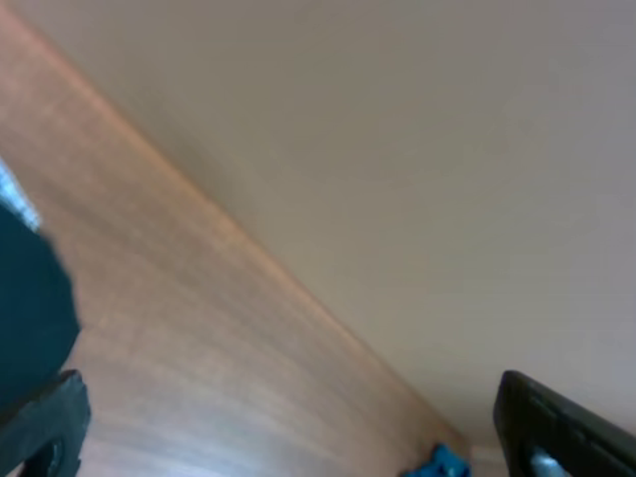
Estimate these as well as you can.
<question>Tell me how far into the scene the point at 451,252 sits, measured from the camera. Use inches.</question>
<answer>It's 17.1in away.</answer>
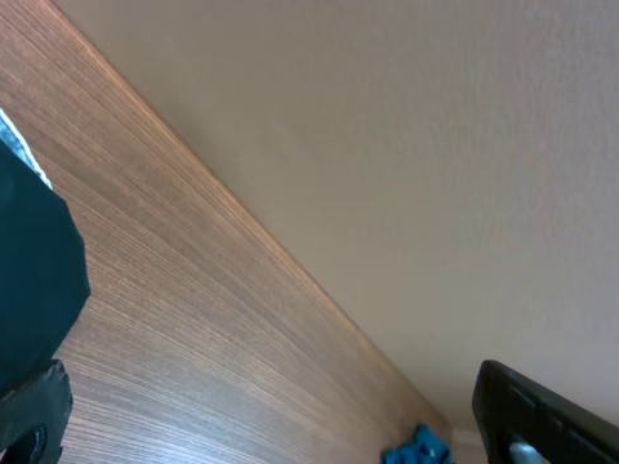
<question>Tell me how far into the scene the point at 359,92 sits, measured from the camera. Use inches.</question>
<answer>It's 12.4in away.</answer>
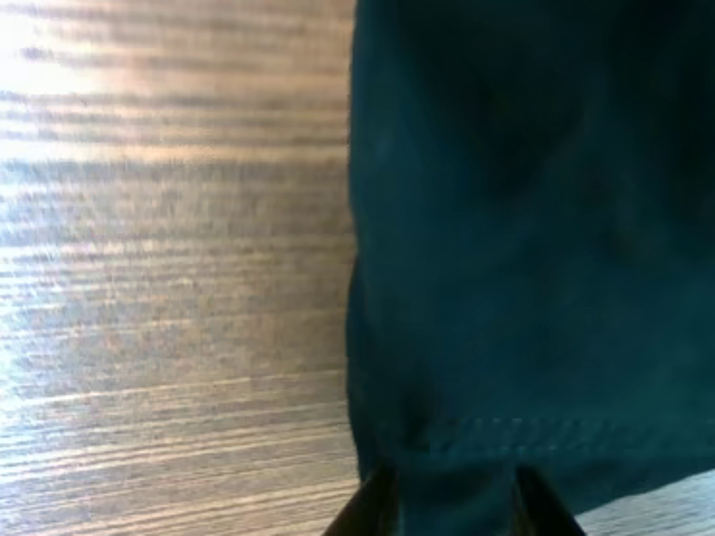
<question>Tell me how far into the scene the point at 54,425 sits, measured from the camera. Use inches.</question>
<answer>It's 5.0in away.</answer>
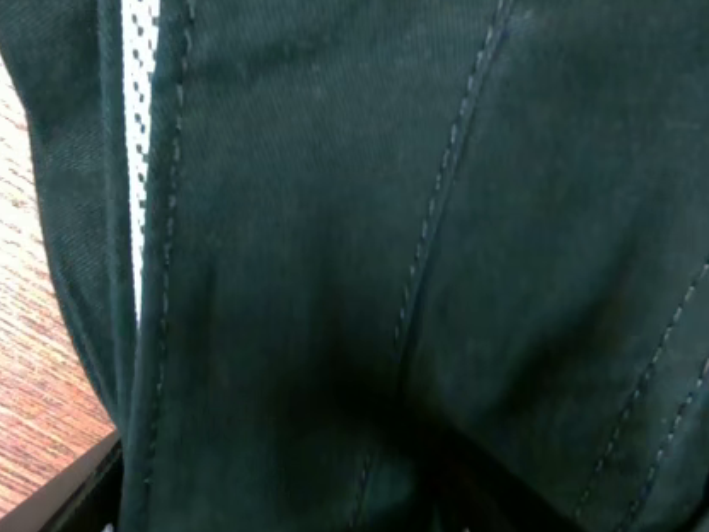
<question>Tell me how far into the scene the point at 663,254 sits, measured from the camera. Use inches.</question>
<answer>It's 4.5in away.</answer>
